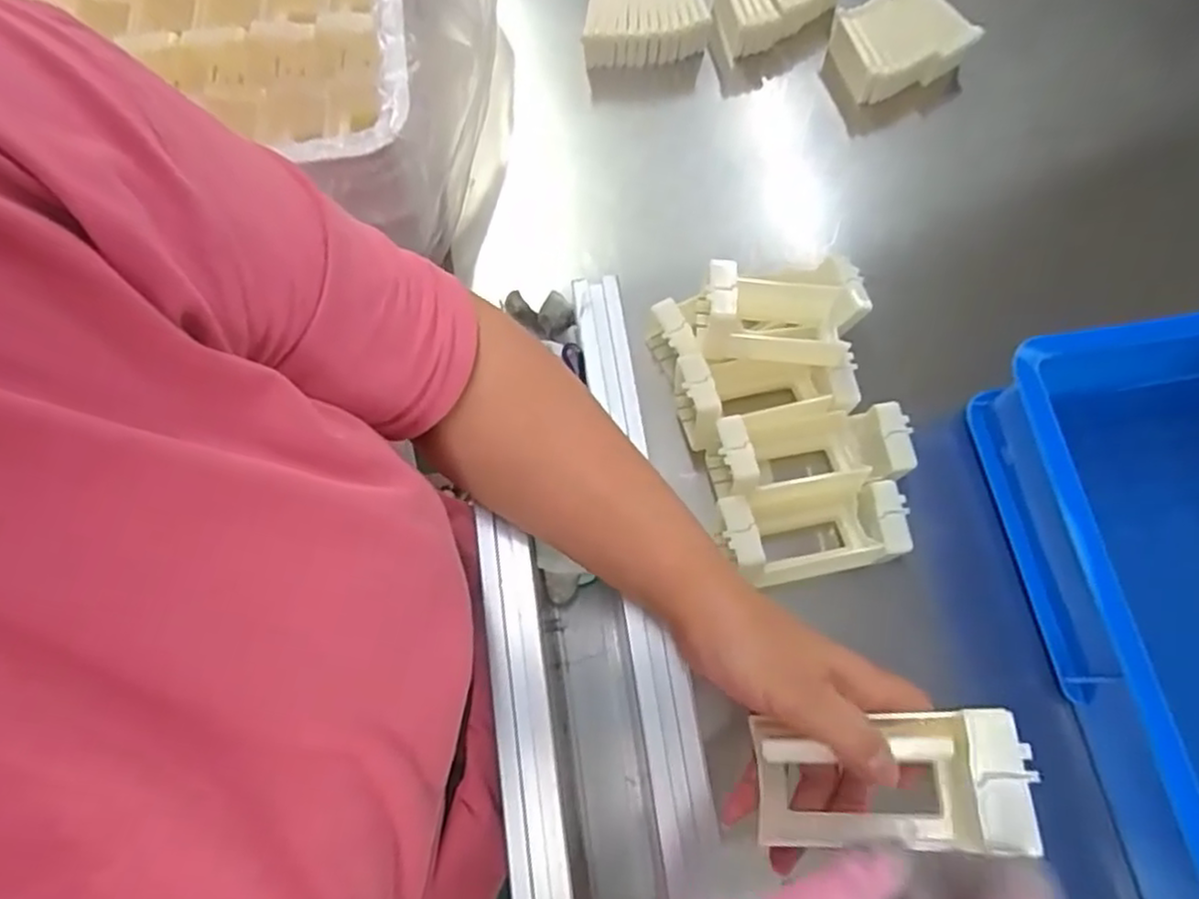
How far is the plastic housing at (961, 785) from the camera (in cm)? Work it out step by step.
Edge pixels: (758, 782), (1039, 782)
True span ≈ 11.0 cm
Apparent span = 1039 - 758 = 281 px
Focal length ≈ 700 px
Distance = focal length · true span / apparent span = 700 · 11.0 / 281 = 27.4 cm
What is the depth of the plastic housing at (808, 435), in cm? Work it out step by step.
Edge pixels: (703, 457), (910, 436)
True span ≈ 14.7 cm
Apparent span = √((910 - 703)² + (457 - 436)²) = 208 px
Distance = focal length · true span / apparent span = 700 · 14.7 / 208 = 49.5 cm
